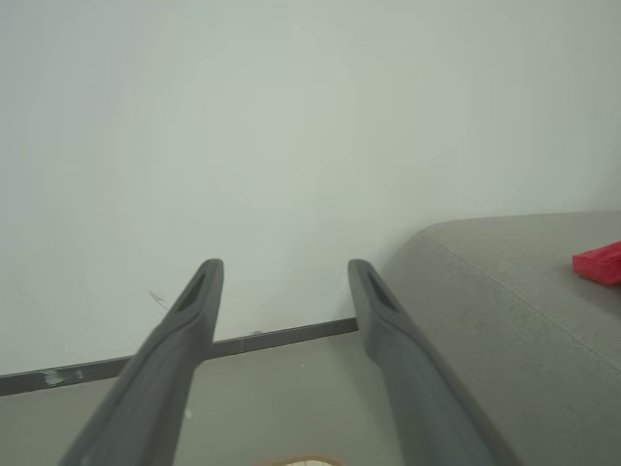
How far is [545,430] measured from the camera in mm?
396

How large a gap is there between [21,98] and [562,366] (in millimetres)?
727

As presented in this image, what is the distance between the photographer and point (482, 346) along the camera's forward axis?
0.47 metres

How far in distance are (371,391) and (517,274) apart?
0.38 metres

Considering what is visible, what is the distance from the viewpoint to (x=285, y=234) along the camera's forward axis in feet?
1.94

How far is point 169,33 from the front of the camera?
381 millimetres

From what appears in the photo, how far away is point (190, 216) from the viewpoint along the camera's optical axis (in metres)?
0.51

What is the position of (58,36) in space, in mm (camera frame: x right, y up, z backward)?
(-295, 231, -340)

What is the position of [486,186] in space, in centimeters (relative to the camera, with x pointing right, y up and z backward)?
(38.5, 10.2, -72.0)

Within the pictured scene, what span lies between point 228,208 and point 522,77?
0.61 meters

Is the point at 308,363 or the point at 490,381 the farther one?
the point at 308,363

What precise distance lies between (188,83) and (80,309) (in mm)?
409

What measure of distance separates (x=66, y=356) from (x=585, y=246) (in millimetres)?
912

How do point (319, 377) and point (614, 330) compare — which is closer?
point (614, 330)

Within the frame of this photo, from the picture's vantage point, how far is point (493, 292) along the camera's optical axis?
475 millimetres

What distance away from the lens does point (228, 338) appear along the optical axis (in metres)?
0.67

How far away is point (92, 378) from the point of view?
1.884 ft

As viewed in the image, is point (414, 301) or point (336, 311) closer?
point (414, 301)

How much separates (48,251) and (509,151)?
0.88 m

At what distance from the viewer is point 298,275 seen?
652 mm

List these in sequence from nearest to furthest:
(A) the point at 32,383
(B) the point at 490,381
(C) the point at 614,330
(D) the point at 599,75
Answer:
(C) the point at 614,330
(B) the point at 490,381
(A) the point at 32,383
(D) the point at 599,75

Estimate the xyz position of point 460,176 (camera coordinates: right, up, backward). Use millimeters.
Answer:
(311, 117, -678)

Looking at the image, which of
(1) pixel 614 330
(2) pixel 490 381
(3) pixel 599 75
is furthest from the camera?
(3) pixel 599 75
